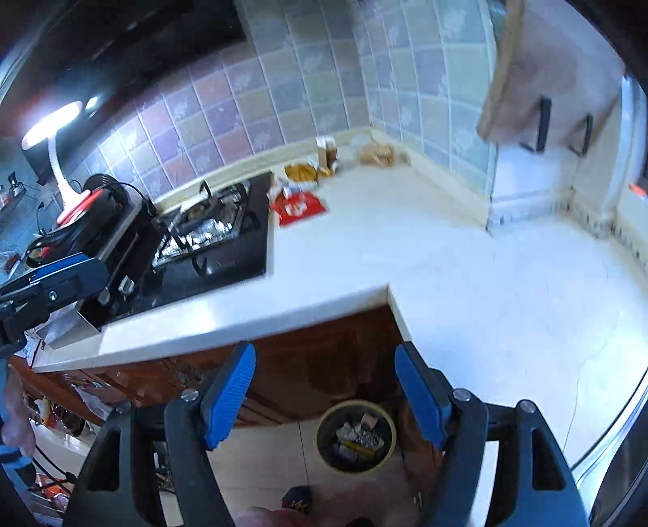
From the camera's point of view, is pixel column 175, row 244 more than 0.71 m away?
no
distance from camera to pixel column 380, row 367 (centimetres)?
52.3 cm
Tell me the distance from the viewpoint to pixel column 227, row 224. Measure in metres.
0.451 m
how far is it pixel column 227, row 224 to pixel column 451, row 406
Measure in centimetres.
47.4 cm
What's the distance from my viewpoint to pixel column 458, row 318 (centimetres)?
23.6 cm
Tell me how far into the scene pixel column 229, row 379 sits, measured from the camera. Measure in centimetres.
8.7 cm
